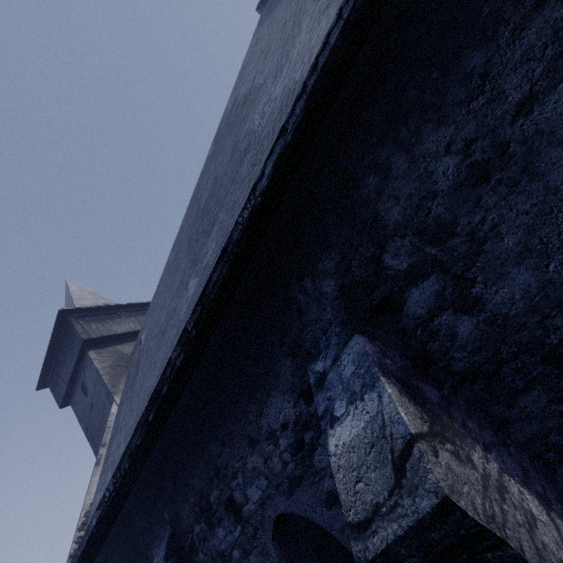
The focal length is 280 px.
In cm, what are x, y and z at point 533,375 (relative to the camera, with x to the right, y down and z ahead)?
(169, 63, 189)

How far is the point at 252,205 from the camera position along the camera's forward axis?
2498 mm

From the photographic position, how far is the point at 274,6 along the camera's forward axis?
20.2 feet

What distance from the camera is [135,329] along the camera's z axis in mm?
12367

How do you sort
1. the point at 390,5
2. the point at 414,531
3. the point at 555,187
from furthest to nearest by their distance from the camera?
1. the point at 390,5
2. the point at 555,187
3. the point at 414,531

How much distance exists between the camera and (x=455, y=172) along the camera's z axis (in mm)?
2078

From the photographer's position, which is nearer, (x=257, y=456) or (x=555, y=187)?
(x=555, y=187)

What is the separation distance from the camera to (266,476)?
3.14 m

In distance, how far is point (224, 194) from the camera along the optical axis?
4.57m

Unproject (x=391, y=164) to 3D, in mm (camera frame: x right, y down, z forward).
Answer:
(906, -957, 2311)

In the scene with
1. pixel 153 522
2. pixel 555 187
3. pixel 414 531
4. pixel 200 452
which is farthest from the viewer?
pixel 153 522

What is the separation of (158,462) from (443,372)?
4.23 m

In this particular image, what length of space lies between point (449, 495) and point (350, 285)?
5.26 ft

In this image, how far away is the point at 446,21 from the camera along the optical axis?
6.79 ft

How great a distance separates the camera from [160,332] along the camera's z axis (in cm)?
611

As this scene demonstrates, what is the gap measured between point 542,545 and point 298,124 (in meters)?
2.82

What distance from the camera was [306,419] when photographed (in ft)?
9.32

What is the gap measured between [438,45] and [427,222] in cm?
130

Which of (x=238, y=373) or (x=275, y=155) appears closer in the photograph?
(x=275, y=155)

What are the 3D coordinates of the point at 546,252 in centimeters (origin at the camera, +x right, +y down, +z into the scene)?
(173, -19, 183)

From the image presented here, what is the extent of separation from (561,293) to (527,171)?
820mm

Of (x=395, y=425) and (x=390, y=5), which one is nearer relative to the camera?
(x=395, y=425)

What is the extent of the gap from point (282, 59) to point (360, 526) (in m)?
5.04
